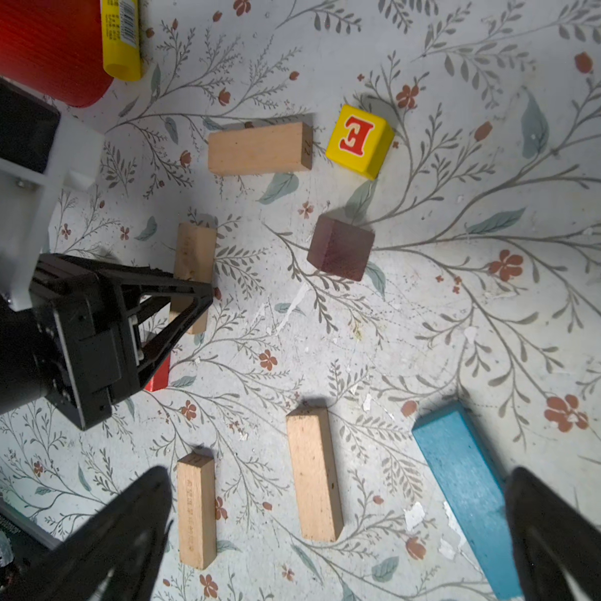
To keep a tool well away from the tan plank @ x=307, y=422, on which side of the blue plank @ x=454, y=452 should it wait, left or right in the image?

right

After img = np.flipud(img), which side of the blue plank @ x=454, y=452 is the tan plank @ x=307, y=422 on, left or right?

left

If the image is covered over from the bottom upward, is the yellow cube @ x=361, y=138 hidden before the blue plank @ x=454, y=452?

no

